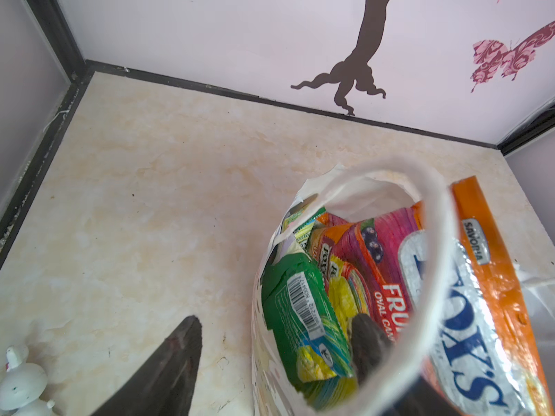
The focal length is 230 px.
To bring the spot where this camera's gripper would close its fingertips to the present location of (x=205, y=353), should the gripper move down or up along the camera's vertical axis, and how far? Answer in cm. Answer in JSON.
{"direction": "down", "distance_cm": 13.7}

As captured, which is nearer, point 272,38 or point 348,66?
point 272,38

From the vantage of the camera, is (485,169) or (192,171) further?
(485,169)

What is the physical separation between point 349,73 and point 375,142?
16.9 centimetres

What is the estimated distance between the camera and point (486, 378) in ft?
0.392

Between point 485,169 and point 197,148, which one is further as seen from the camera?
point 485,169

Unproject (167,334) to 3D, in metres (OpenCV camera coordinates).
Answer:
(-0.149, 0.159, 0.317)

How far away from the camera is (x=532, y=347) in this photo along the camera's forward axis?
0.386 ft

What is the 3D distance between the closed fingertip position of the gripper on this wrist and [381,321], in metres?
0.075

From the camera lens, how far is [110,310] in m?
0.311

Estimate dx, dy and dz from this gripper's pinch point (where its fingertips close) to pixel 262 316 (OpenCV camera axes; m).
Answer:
(-0.009, 0.026, 0.075)

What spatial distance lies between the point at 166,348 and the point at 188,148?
1.384 feet

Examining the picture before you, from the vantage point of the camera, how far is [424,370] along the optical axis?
0.130 meters

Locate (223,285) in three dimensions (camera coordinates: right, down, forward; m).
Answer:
(-0.083, 0.111, 0.360)

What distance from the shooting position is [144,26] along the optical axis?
1.429ft

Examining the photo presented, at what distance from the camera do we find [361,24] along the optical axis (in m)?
0.463

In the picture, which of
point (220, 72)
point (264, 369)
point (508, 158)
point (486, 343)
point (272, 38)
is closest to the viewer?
point (486, 343)

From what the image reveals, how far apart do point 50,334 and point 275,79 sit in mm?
577

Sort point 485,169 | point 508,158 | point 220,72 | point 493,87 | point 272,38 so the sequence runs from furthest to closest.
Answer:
point 508,158 → point 485,169 → point 493,87 → point 220,72 → point 272,38

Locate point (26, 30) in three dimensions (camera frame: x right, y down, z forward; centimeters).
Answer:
(-42.2, -27.8, 37.2)

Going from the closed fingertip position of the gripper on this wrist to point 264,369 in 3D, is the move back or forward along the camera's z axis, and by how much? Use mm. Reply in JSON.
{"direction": "forward", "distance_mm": 64}

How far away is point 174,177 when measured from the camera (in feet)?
1.352

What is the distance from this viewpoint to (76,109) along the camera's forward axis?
420 mm

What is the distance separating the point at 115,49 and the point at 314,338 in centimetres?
61.8

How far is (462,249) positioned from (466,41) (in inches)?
23.77

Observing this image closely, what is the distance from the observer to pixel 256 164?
1.543 ft

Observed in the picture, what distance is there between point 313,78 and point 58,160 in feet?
1.740
